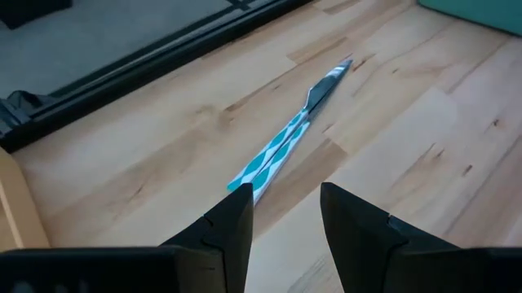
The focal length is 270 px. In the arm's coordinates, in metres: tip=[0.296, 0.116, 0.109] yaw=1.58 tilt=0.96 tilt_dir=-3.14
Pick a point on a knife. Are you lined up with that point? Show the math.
Knife: at (287, 135)
Where the gripper would land if it went straight down: (276, 260)
Offset right in the picture ≈ 0.013 m
Offset up in the picture ≈ 0.115 m
Picture right, in the arm's axes = (cos(yaw), sin(yaw)) = (cos(1.58), sin(1.58)) = (-0.009, 1.000)
Picture up, in the arm's axes = (-sin(yaw), cos(yaw)) = (-1.000, -0.009)
Move = offset right × picture right + offset up × picture up = 0.013 × (-0.009, 1.000) + 0.115 × (-1.000, -0.009) = (-0.115, 0.012) m
New position = tip + move = (0.296, 0.116) + (-0.115, 0.012) = (0.181, 0.128) m
Length of the move = √((-0.115)² + 0.012²) = 0.116 m
Lined up (within 0.02 m)? 0.116 ≥ 0.02, so no
